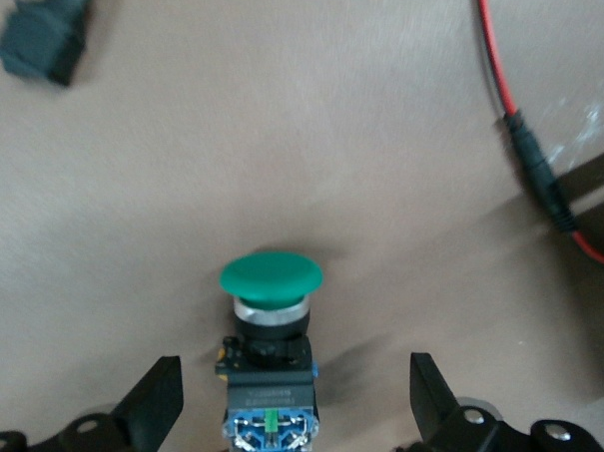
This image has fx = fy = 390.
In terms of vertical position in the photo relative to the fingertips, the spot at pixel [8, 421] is further down.
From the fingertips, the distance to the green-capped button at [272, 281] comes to 46 millimetres.
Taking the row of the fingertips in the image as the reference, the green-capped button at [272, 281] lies above it.
